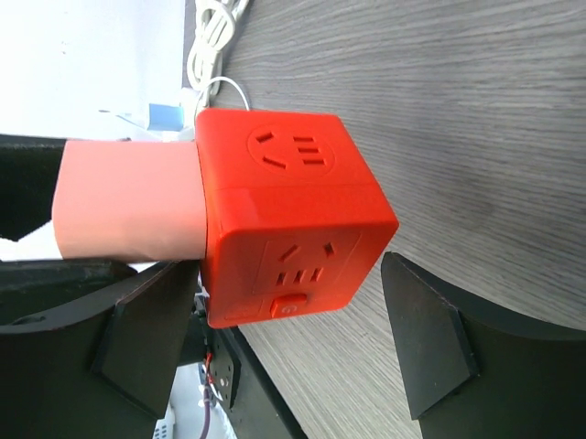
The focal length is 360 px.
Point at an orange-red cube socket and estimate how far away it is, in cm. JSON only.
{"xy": [302, 221], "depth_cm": 10.1}
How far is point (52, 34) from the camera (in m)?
0.521
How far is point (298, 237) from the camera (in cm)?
10.3
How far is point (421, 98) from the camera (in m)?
0.169
